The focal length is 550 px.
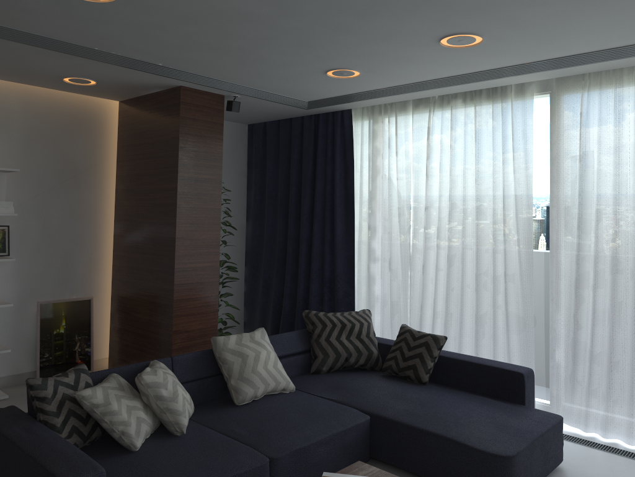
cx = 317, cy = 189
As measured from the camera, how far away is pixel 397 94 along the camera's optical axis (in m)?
4.69

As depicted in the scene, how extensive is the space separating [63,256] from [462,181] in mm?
3614

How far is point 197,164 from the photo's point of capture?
4662 mm

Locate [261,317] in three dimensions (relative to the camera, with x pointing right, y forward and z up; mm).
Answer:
(-628, 6128, -1431)

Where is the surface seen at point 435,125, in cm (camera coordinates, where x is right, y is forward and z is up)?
(104, 484, 57)

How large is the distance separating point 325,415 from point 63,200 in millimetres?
3170

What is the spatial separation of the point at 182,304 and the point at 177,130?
144cm

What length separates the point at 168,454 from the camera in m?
2.64

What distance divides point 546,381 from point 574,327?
1.90ft

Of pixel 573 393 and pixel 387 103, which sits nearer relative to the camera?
pixel 573 393

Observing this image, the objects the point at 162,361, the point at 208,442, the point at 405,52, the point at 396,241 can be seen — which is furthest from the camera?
the point at 396,241

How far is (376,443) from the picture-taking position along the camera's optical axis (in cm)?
331

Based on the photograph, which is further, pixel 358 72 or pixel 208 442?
pixel 358 72

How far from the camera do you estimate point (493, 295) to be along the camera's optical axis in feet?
14.4

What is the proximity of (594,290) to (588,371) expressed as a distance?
0.57 metres

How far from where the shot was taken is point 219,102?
191 inches

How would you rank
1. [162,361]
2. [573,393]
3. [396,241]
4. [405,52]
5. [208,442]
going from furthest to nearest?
[396,241]
[573,393]
[405,52]
[162,361]
[208,442]

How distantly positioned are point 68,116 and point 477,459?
170 inches

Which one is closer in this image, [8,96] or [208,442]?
[208,442]

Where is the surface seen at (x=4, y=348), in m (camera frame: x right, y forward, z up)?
(-2.50, 4.36, -1.27)

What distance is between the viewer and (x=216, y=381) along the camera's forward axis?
11.6 ft

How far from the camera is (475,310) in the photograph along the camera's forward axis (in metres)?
4.49

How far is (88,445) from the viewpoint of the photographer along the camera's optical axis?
276cm
